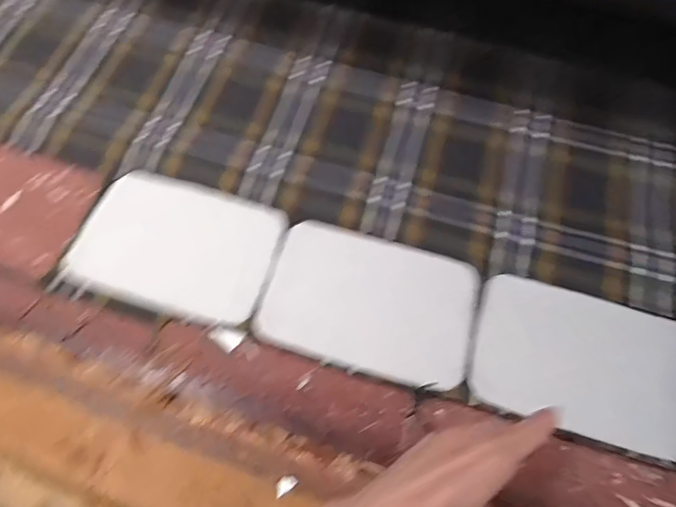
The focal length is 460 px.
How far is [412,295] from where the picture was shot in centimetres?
46.8

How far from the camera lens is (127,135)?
1.681ft

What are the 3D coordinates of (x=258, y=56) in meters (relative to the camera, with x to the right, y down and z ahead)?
(-0.097, -0.242, 0.562)

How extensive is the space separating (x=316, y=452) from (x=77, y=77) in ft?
1.639

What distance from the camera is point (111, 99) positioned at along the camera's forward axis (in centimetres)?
52.9

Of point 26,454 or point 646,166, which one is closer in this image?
point 26,454

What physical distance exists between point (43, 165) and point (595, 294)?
1.932 ft

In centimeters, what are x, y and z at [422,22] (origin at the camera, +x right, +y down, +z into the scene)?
(10.8, -29.3, 58.2)

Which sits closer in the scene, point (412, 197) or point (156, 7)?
point (412, 197)

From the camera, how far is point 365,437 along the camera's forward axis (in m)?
0.393

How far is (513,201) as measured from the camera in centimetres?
49.2

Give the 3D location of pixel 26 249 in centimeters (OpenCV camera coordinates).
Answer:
(-31.1, -0.4, 45.8)

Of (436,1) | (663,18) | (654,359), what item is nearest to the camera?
(654,359)

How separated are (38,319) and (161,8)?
41.7cm

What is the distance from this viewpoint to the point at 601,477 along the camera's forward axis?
0.383 m

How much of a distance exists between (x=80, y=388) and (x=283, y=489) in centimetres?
20.9

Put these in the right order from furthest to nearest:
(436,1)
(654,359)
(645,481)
(436,1), (654,359), (645,481)

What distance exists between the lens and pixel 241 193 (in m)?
0.485

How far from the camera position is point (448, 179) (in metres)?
0.496

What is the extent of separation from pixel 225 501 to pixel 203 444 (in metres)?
0.052

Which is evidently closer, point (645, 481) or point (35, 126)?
point (645, 481)

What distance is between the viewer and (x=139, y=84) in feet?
1.771

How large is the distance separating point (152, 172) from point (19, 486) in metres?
0.306
